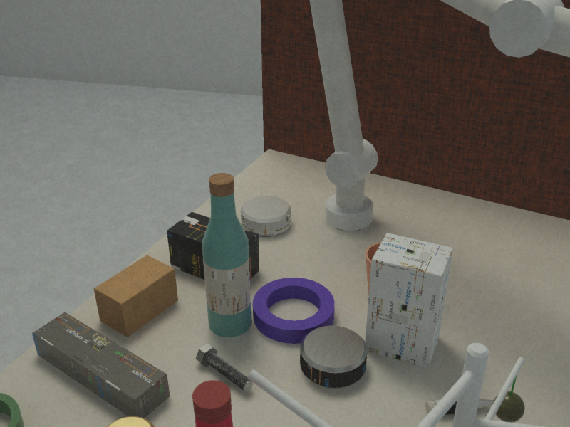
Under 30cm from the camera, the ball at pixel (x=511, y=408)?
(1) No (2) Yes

1

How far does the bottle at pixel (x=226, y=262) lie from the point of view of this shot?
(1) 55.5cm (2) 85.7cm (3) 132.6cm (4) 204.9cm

2

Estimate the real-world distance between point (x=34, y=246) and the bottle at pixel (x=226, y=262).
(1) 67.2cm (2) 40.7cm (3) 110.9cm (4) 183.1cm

4

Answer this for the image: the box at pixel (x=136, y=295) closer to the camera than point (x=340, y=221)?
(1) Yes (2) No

1

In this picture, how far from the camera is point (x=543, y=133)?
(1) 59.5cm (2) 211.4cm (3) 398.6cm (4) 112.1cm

4

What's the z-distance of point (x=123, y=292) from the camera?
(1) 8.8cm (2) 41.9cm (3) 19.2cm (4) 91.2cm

4

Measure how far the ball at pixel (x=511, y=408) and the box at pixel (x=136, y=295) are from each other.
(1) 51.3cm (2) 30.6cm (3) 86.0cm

1

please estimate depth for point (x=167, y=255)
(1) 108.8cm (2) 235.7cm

1

